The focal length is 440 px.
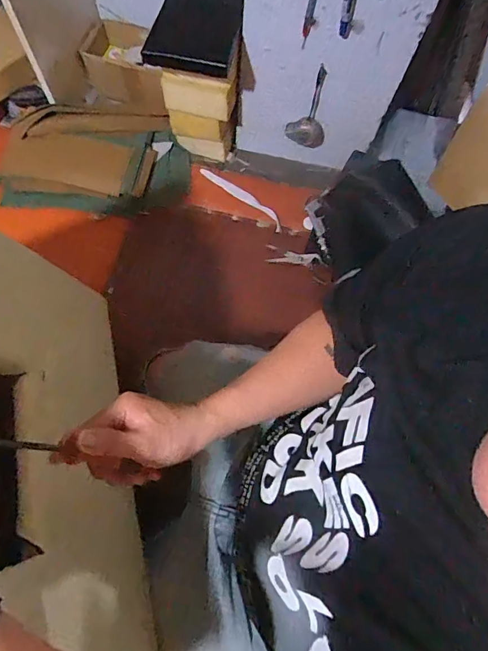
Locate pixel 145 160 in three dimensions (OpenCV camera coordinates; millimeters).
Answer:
(-234, -393, 993)

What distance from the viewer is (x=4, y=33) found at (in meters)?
0.95

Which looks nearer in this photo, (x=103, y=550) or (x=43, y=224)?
(x=103, y=550)

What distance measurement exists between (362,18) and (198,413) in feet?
2.25

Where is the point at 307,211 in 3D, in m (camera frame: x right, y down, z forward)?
(0.146, -0.271, 1.020)

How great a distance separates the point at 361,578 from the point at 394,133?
0.90 meters

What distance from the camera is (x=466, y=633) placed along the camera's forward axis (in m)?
0.23

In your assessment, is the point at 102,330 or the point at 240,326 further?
the point at 240,326

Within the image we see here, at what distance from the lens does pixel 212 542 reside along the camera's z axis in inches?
24.03

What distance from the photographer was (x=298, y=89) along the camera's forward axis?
88.0 cm

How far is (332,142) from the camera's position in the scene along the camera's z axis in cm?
99.2

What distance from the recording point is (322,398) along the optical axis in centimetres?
49.5

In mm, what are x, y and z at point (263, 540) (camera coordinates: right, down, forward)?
(15, 188, 426)

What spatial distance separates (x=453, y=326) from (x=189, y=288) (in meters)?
0.77

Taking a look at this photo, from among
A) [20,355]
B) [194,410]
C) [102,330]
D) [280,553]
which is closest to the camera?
[280,553]

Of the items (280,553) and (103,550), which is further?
(103,550)

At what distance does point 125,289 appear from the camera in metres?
0.99

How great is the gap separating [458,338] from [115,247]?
0.88 metres

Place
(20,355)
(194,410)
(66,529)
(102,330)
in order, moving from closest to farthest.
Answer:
(194,410) → (20,355) → (66,529) → (102,330)

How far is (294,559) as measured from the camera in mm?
369

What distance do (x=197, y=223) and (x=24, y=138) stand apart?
465 mm

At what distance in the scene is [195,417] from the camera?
0.45 meters

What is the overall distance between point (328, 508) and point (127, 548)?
42.4cm
